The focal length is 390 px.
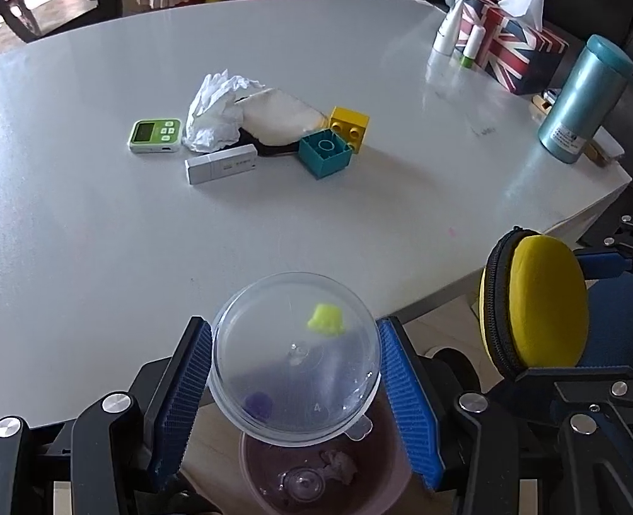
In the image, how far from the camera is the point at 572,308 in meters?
0.164

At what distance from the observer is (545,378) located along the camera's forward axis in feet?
0.457

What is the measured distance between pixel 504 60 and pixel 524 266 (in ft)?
1.506

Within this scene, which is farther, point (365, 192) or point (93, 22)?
point (93, 22)

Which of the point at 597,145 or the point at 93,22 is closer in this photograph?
the point at 597,145

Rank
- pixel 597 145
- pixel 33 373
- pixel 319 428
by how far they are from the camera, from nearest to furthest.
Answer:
pixel 319 428 < pixel 33 373 < pixel 597 145

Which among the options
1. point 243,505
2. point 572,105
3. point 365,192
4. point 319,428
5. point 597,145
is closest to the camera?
point 319,428

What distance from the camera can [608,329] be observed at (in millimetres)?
247

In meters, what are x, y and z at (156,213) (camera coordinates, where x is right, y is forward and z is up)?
(-0.117, 0.267, 0.032)

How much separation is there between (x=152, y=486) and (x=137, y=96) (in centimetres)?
37.9

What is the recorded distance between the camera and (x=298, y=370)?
0.417ft

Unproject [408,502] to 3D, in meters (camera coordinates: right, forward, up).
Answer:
(0.165, 0.570, -0.430)

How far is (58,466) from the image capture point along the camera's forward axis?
61 millimetres

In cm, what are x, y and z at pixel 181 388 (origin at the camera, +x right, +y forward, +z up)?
(-3.3, 8.8, -3.3)

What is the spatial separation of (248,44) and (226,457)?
61.9cm

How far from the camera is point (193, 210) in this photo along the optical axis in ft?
0.902

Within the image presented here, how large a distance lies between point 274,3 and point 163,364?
60.7 centimetres

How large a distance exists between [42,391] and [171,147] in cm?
21.6

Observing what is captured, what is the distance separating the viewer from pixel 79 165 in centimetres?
28.0

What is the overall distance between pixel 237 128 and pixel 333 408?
23.6 centimetres

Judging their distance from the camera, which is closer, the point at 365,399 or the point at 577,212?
the point at 365,399

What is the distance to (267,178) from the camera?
30.3 cm

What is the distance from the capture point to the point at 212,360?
0.126 meters
